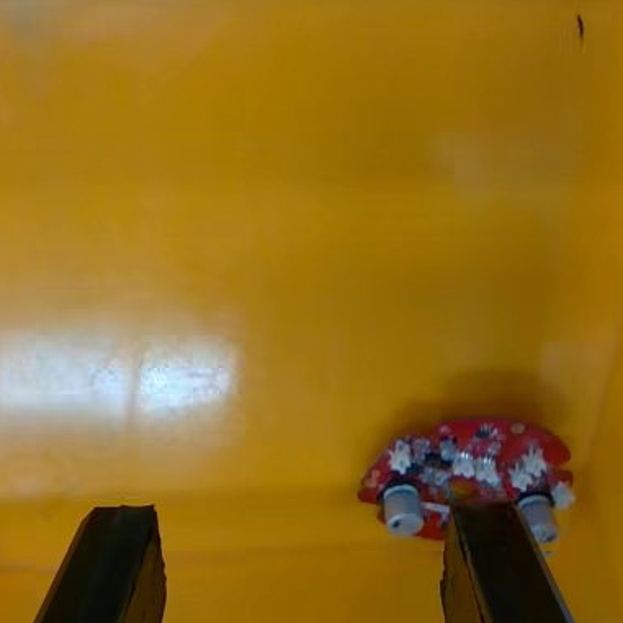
Jaw opening for the silver cylindrical component @ x=401, y=507? Answer: 1.6 cm
Depth comparison between the silver cylindrical component @ x=401, y=507 and the yellow bin @ x=233, y=118: which is farther? Answer: The silver cylindrical component
What distance is there between the yellow bin @ x=233, y=118 and the silver cylindrical component @ x=401, y=507? Answer: 18.0 cm
